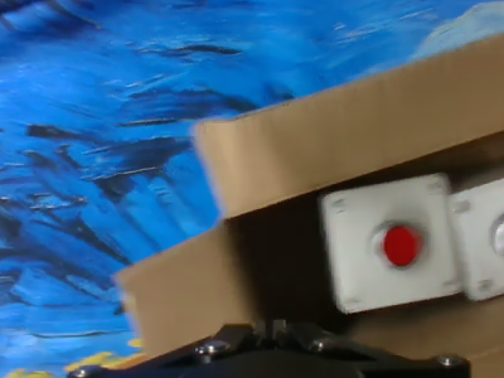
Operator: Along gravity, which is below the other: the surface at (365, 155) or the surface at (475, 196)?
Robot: the surface at (475, 196)
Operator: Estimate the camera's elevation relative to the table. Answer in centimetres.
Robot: approx. 43.2 cm
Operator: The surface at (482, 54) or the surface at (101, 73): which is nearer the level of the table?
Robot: the surface at (101, 73)
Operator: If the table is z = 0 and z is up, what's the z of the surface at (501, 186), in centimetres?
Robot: approx. 8.1 cm
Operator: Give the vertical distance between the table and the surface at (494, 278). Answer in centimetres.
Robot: approx. 7.9 cm
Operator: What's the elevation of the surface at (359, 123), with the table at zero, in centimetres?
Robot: approx. 16.1 cm
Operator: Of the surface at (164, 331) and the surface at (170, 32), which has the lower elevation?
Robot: the surface at (170, 32)
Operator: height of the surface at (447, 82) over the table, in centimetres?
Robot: approx. 16.3 cm
